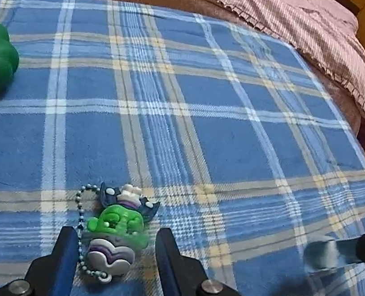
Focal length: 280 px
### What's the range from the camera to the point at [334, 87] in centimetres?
64.5

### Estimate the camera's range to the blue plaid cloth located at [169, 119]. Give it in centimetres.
18.7

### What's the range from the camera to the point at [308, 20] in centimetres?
69.7

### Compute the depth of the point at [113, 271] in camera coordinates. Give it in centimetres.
10.7

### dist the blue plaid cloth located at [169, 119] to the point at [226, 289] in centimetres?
12.9

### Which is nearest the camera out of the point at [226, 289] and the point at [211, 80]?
point at [226, 289]

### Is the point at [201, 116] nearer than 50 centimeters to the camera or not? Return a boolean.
True

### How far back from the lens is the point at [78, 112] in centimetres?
16.3

